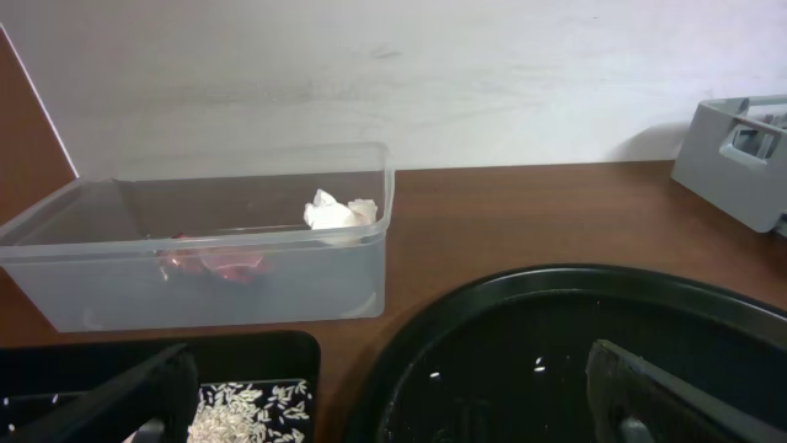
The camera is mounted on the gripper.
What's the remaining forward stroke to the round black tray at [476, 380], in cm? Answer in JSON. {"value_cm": 13.5}
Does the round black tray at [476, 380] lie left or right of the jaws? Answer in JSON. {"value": "right"}
